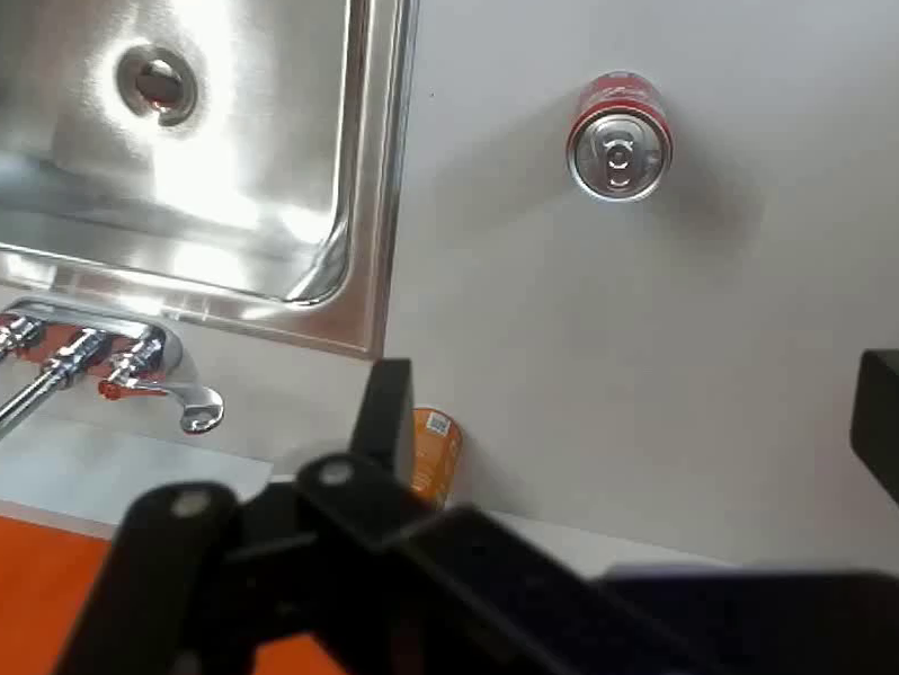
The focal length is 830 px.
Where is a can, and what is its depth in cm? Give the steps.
Position in the image: (620, 141)
Edges: (569, 136), (670, 136)
Size in pixels = 670 - 569 = 101 px
Real size ≈ 5.4 cm
Distance = focal length × real size / size in pixels = 830 × 5.4 / 101 = 44.4 cm
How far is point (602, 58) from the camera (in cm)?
52.1
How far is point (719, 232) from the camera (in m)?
0.561
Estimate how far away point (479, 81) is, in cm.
54.0
